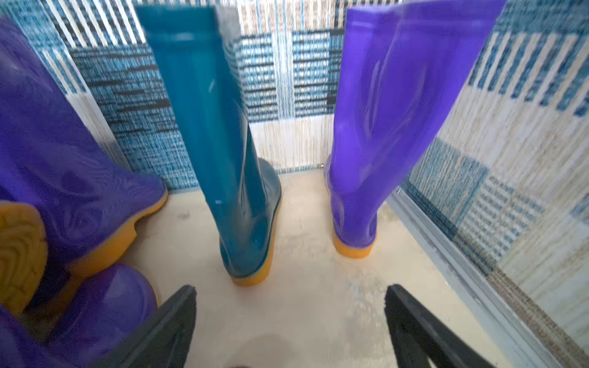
fingers to the purple boot seen at (x=414, y=45) forward along the tool axis:
0.14m
the dark teal boot seen at (x=238, y=179) left-right relation to gripper:
left
the purple boot seen at (x=414, y=45) horizontal offset from tool tip:
right by 0.10m
